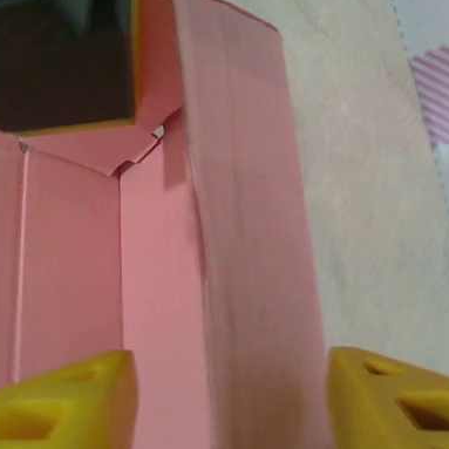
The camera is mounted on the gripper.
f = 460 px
**How far are the fingers' ends from the paper box at (13, 259) in inches?**
Close to 4.3 in.

